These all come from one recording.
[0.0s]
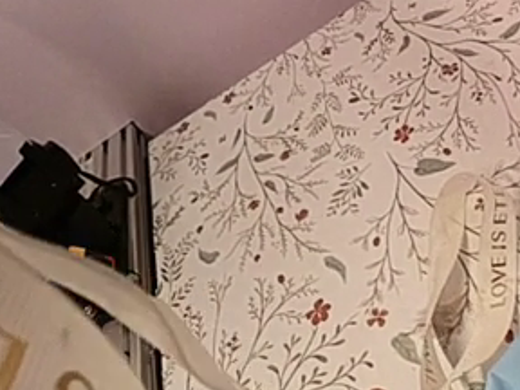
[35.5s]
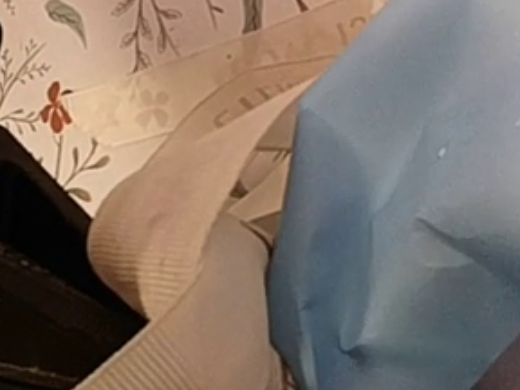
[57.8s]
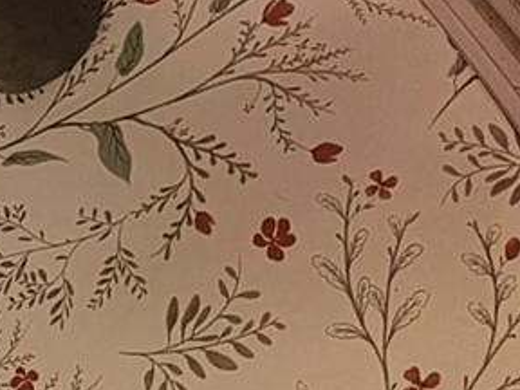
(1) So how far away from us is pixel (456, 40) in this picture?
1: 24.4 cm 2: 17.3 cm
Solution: 1
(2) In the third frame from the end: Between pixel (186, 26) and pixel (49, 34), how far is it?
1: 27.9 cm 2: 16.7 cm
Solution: 2
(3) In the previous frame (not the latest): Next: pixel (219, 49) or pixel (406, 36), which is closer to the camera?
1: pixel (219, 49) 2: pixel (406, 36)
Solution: 2
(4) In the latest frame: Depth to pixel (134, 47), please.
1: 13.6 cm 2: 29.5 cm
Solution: 2
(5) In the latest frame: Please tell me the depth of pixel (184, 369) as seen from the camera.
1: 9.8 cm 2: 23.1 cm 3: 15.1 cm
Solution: 2
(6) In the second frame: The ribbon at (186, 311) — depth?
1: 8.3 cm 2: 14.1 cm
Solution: 1
